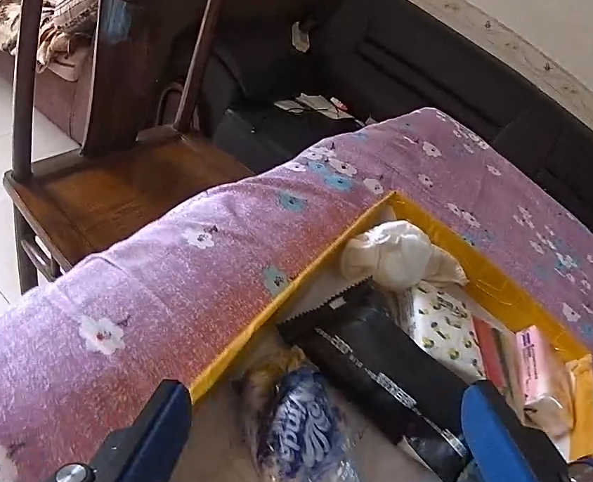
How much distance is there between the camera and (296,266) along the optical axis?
0.28 metres

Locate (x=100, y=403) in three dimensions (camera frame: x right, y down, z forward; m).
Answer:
(-0.086, 0.068, 0.163)

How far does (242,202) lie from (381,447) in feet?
0.62

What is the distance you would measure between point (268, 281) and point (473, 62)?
149.7cm

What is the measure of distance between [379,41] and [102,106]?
1.17 metres

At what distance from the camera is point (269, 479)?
0.16 metres

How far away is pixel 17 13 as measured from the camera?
1.25 m

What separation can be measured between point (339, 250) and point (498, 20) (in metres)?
1.68

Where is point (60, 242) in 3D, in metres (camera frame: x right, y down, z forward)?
(-0.335, -0.002, 0.547)

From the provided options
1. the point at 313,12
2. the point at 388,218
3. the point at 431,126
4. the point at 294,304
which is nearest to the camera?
the point at 294,304

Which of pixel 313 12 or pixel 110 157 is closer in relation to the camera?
pixel 110 157

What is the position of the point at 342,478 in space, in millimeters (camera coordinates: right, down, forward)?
(19, 103, 168)

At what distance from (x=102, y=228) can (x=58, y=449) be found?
0.51 metres

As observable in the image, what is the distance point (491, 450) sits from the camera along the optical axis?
0.287 ft

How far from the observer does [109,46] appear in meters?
0.59

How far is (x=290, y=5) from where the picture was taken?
4.871ft

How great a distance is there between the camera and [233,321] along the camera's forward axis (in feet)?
0.75

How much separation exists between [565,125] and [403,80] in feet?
2.10

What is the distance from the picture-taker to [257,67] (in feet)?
4.11

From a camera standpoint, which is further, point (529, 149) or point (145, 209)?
point (529, 149)

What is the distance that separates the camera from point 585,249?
0.60 meters

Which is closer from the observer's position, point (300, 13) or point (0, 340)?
point (0, 340)

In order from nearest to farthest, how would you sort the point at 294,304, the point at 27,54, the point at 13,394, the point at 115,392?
the point at 13,394 → the point at 115,392 → the point at 294,304 → the point at 27,54
